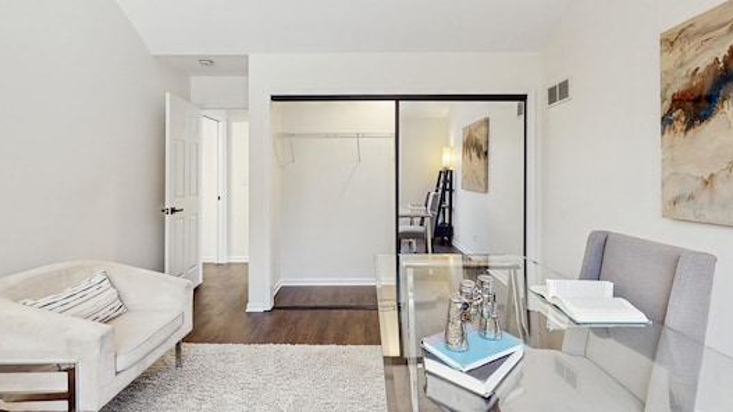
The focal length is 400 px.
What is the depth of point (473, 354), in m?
1.265
